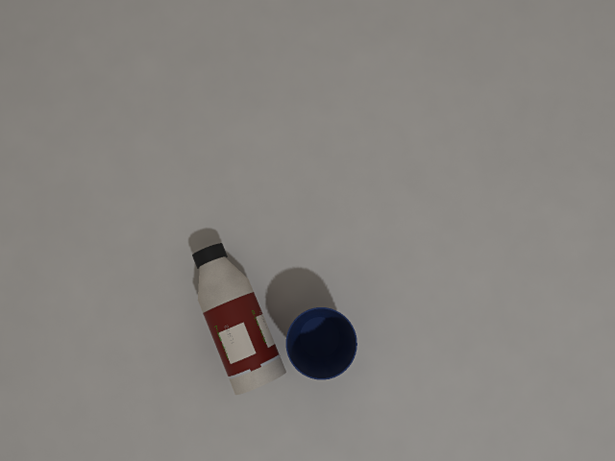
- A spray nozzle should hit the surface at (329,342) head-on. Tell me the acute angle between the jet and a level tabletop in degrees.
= 90
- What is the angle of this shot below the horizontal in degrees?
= 83
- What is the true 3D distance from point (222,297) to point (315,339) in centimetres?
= 10.2
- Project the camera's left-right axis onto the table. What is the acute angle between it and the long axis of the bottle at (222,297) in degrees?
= 67
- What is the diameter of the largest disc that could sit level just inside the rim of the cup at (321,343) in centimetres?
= 5.7
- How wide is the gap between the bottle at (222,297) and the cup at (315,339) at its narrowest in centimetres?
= 1.3
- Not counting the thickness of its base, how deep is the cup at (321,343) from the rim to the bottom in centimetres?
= 6.8
